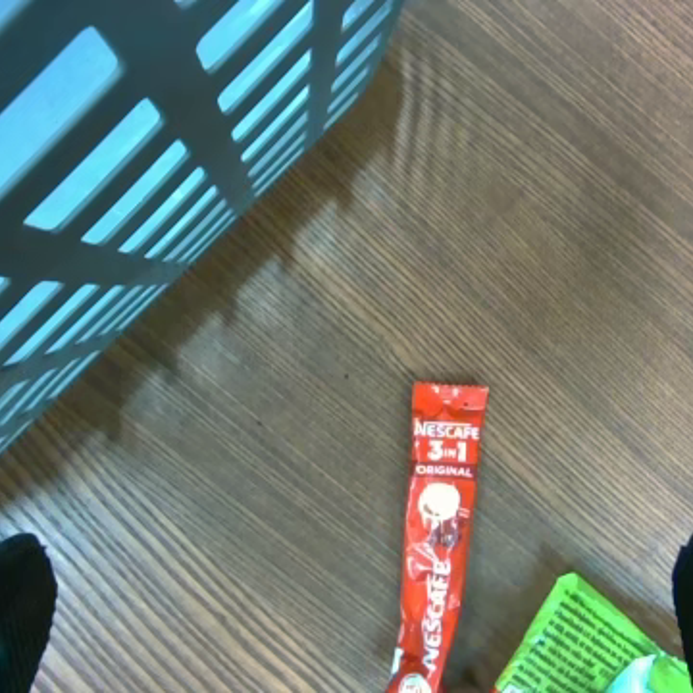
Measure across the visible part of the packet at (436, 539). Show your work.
Real size ~ 3.0 cm
Endpoints: (404, 536), (469, 543)
Size in the image = sqrt((469 - 404)**2 + (543 - 536)**2) = 65 px
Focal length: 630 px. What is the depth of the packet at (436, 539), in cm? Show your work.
Distance from the camera = focal length * real size / size in the image = 630 * 3.0 / 65 = 29.1 cm
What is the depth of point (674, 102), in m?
0.30
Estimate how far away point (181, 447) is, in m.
0.29
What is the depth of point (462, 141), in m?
0.29
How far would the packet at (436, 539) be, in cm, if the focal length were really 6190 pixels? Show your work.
Distance from the camera = focal length * real size / size in the image = 6190 * 3.0 / 65 = 285.7 cm
